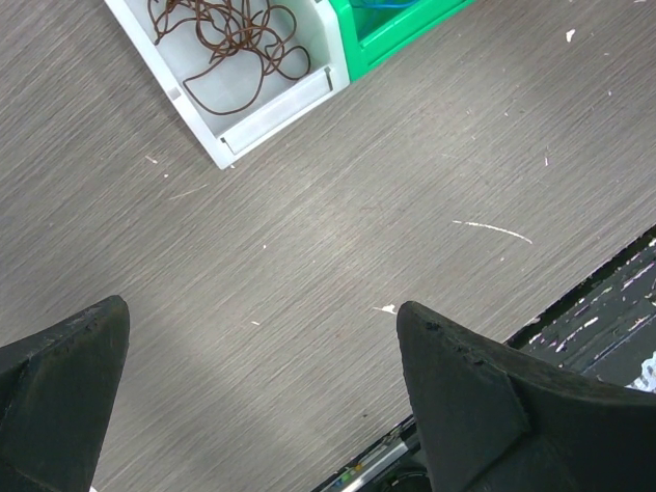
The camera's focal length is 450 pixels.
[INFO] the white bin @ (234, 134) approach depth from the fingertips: 19.5 centimeters
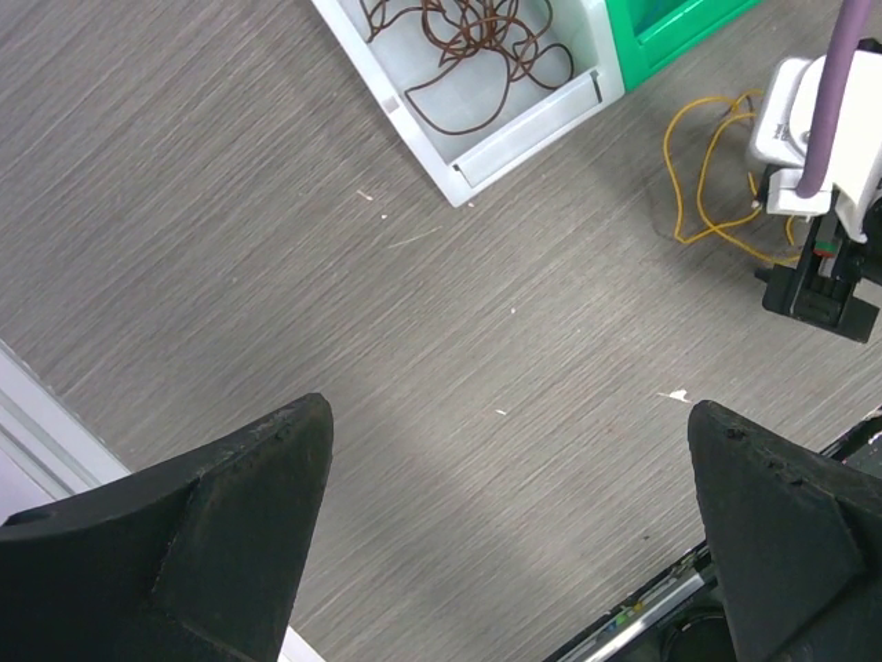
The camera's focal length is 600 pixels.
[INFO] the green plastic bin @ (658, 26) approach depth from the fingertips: 25.4 centimeters
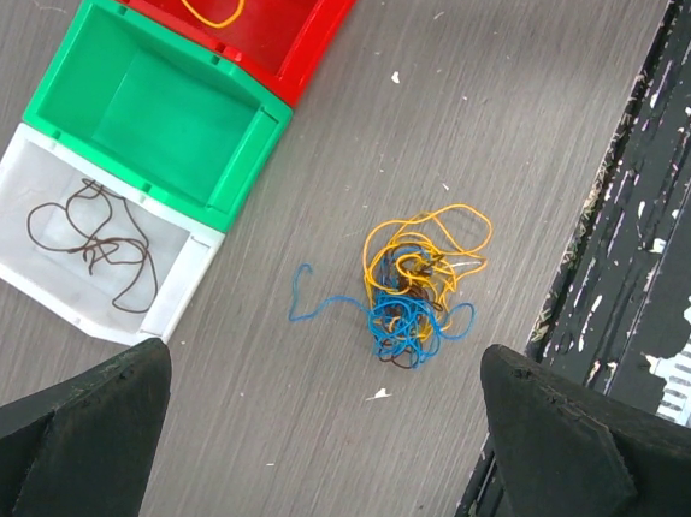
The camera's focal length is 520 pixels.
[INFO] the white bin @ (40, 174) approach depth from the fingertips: 27.9 centimeters
